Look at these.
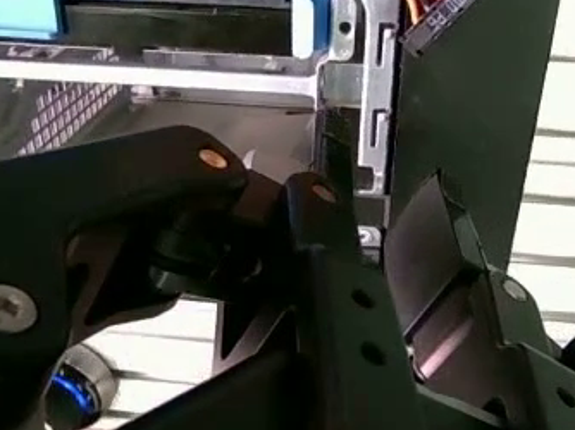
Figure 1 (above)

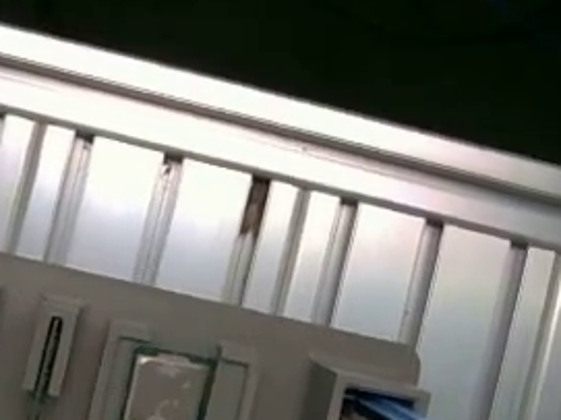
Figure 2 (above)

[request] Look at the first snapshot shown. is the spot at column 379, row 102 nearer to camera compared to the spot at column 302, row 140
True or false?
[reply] true
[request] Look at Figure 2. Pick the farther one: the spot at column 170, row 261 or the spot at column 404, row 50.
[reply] spot at column 404, row 50
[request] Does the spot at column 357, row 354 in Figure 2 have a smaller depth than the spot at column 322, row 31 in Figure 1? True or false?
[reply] false
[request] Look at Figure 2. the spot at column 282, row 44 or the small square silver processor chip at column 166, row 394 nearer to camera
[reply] small square silver processor chip at column 166, row 394
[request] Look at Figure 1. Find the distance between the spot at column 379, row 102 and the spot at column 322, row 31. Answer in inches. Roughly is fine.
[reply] 1
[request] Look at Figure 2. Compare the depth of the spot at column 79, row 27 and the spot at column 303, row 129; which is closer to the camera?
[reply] spot at column 303, row 129
